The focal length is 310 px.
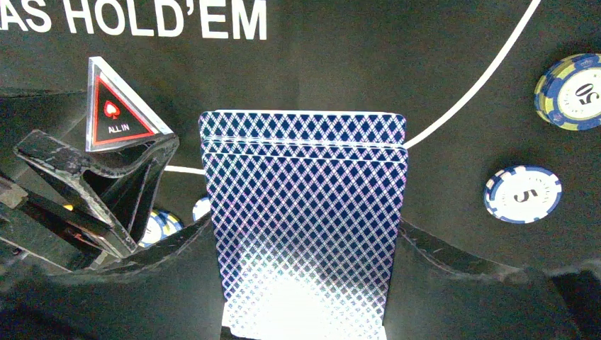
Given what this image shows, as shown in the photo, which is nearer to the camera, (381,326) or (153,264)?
(153,264)

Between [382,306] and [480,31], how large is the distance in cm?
15.7

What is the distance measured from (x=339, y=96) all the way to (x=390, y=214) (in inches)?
4.56

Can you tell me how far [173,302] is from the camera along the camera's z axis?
0.076 metres

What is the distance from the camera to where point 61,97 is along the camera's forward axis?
17.9 cm

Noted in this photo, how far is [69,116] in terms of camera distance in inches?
7.39

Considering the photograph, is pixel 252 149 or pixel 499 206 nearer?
pixel 252 149

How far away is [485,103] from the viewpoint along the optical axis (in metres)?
0.184

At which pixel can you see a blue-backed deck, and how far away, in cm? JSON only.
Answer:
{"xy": [305, 177], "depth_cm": 9.6}

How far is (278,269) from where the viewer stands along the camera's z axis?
109 mm

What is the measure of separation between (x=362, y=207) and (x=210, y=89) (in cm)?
15.1

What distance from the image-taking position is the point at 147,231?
0.254m

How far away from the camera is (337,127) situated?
92mm

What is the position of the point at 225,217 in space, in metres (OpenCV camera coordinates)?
(-0.027, 0.016, 0.104)

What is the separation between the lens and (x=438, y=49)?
0.176 metres

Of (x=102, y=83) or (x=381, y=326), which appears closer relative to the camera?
(x=381, y=326)

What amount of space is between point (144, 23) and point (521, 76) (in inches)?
9.17

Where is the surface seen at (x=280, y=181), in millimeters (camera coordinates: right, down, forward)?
(-7, 4, 97)

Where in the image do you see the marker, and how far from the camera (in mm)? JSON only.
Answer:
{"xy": [113, 106], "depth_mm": 211}
